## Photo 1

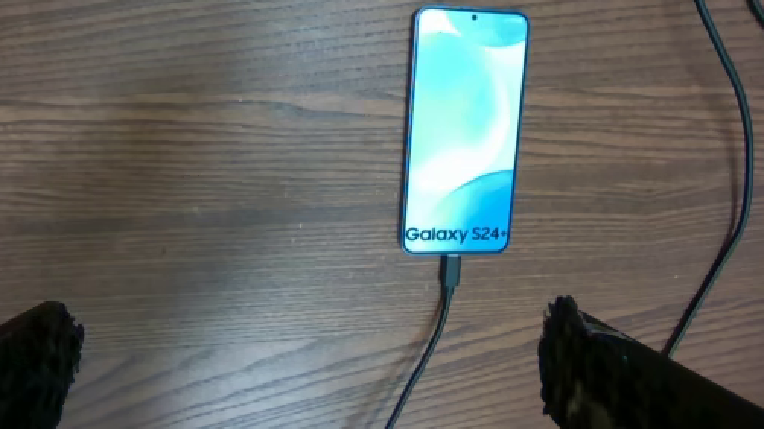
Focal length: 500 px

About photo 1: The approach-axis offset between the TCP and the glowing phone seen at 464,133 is 22.0 cm.
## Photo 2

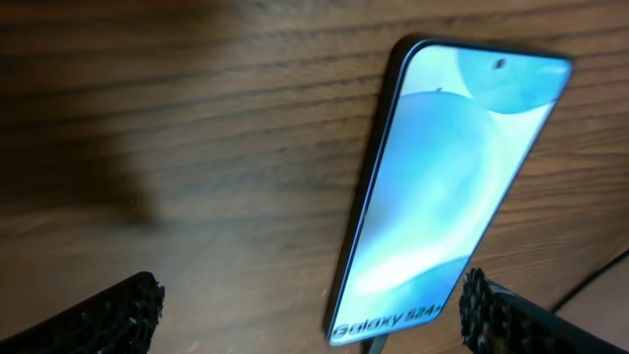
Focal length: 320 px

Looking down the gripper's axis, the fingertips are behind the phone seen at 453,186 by 4.8 cm.
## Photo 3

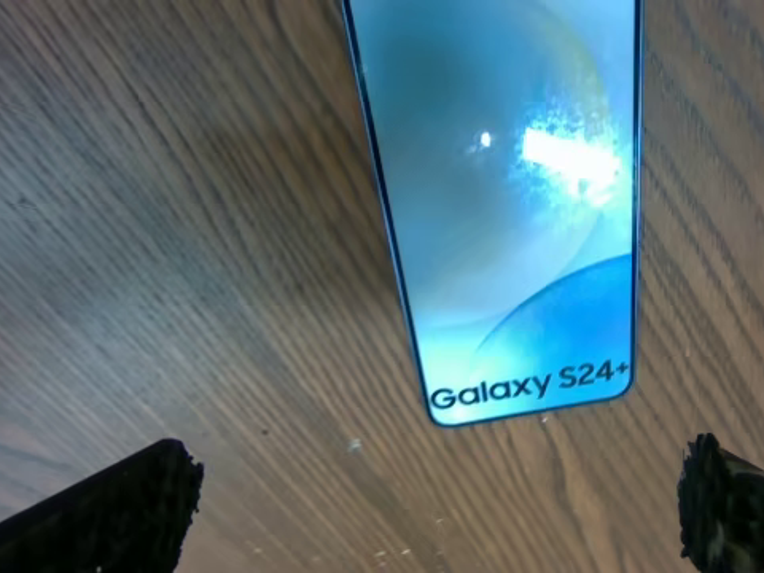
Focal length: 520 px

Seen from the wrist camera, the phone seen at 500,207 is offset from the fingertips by 1.7 cm right.
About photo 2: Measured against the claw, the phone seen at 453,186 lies right.
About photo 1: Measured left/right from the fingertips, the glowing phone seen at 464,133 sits 9.5 cm right.
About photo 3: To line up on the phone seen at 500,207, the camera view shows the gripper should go up.
